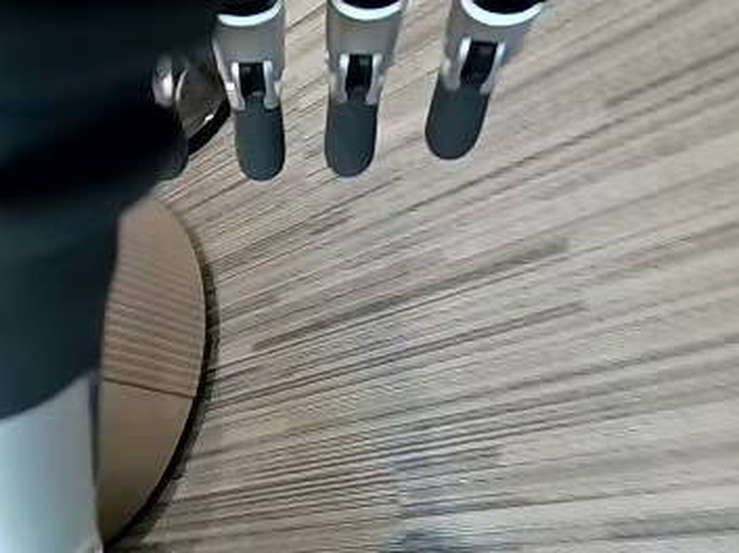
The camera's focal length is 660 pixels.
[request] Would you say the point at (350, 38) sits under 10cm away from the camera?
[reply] No.
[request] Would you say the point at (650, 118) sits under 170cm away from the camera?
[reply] Yes.
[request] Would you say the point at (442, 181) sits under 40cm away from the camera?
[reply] No.
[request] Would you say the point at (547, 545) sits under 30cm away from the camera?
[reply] No.
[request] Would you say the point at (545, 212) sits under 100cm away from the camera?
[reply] Yes.
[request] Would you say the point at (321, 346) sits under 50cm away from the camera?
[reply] No.
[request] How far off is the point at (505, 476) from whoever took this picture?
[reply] 66.6cm.
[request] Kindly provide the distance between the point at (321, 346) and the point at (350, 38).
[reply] 66.6cm.
